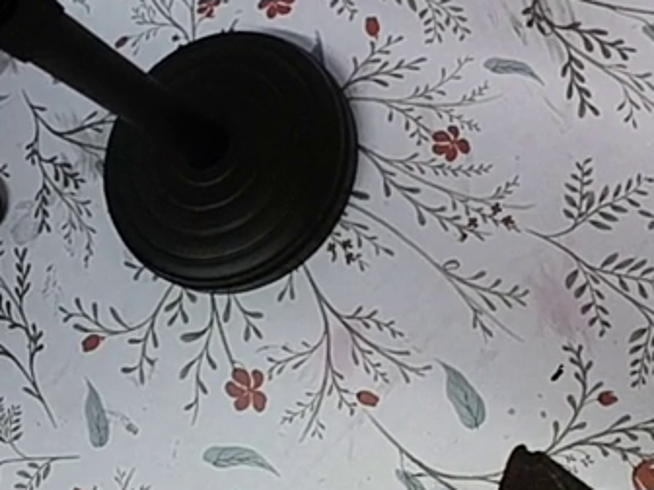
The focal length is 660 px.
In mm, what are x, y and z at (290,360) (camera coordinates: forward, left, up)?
(253, 13, -44)

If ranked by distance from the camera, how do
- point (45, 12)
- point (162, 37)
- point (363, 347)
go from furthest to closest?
point (162, 37), point (363, 347), point (45, 12)

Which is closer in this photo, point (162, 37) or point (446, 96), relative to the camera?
point (446, 96)

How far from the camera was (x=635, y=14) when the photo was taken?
23.5 cm

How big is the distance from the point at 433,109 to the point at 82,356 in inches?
7.25

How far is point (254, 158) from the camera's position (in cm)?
25.9

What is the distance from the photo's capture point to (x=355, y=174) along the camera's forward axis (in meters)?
0.257

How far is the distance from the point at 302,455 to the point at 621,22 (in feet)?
0.680

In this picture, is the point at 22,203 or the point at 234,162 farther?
the point at 22,203

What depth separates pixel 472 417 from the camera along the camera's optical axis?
0.752 feet

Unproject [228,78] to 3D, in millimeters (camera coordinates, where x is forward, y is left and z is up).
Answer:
(269, 41, 69)

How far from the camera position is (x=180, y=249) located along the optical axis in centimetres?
26.2

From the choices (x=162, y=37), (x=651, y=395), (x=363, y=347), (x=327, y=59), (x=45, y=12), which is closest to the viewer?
(x=45, y=12)

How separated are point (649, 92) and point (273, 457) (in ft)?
0.651

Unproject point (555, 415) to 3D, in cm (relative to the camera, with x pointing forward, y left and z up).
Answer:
(22.1, -8.1, -6.0)

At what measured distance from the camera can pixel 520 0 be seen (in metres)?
0.251

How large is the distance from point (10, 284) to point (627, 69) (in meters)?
0.293

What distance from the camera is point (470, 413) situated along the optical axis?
0.754 ft

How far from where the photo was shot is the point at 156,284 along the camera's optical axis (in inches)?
10.87

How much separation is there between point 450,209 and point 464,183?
0.011m

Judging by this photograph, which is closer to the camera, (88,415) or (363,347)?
(363,347)

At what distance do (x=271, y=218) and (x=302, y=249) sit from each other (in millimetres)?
17

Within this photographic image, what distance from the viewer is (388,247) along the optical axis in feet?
0.821
